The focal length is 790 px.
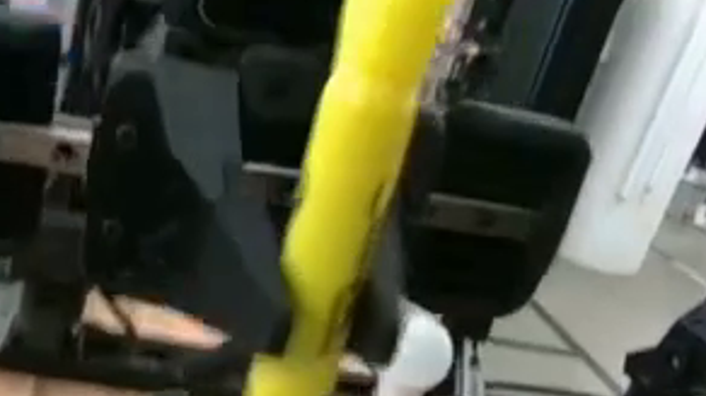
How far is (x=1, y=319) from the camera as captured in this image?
0.644 meters

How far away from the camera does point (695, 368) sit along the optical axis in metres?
0.762

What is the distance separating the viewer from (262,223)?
0.511ft

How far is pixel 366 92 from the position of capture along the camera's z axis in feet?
0.439

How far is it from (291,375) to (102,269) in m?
0.068

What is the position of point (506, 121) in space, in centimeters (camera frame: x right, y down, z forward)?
(4.1, -2.0, 22.5)

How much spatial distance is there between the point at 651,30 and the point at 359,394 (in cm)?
362.6

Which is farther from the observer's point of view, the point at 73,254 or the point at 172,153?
the point at 73,254

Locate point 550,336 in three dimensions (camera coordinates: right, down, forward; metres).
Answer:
(0.802, 0.581, 3.322)

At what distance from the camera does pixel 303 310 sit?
0.143 meters

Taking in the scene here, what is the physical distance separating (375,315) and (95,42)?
22.1 cm

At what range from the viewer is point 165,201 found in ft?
0.595

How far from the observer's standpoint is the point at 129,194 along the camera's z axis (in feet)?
0.598

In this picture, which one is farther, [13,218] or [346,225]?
[13,218]

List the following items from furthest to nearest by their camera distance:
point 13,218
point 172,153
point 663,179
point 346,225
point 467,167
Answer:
point 663,179, point 467,167, point 13,218, point 172,153, point 346,225

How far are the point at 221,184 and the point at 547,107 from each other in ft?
1.717

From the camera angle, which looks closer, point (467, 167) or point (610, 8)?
point (467, 167)

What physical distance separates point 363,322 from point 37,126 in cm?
9.9

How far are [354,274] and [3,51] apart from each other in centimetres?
10.0

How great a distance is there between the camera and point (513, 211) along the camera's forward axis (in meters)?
0.233

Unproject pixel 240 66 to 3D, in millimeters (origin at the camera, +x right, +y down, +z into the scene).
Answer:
(-31, -35, 212)

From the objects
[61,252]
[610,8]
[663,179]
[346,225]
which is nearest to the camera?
[346,225]

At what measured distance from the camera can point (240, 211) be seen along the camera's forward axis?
0.518 ft
